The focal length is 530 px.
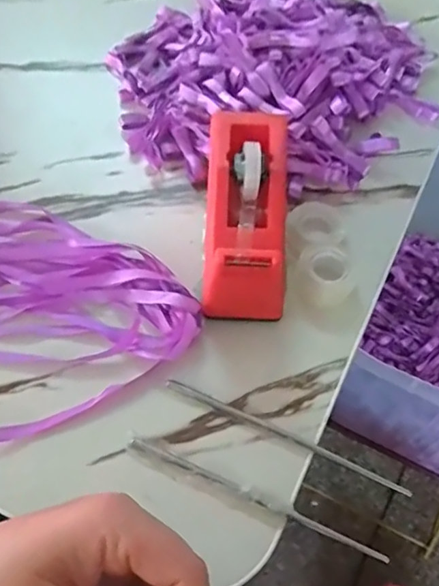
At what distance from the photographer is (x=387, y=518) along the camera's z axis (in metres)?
1.026

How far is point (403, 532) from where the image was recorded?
1.008 m

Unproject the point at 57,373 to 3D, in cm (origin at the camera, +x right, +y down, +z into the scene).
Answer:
(-11.8, 6.0, 38.5)

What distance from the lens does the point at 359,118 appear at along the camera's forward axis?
0.531 meters

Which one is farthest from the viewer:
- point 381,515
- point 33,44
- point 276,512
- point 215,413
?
point 381,515

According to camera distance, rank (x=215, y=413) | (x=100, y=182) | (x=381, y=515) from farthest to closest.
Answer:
(x=381, y=515)
(x=100, y=182)
(x=215, y=413)

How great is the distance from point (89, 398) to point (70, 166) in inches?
8.94

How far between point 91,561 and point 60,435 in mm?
191

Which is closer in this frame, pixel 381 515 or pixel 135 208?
pixel 135 208

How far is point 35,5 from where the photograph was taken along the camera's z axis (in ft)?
2.105

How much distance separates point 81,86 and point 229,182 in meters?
0.243

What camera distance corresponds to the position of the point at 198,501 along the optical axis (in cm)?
33.6

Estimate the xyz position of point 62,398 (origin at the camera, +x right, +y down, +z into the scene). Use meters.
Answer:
(-0.112, 0.076, 0.373)

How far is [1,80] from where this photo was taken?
559 millimetres

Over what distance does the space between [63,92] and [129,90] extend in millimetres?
72

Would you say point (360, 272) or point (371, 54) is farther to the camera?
point (371, 54)

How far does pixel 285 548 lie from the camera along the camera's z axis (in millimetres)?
976

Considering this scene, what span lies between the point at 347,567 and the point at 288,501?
797 millimetres

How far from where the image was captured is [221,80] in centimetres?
51.7

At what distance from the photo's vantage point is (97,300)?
1.360ft

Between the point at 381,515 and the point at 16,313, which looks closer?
the point at 16,313

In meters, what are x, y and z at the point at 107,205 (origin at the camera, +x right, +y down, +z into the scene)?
(-0.097, -0.072, 0.478)

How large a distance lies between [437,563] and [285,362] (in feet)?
2.777
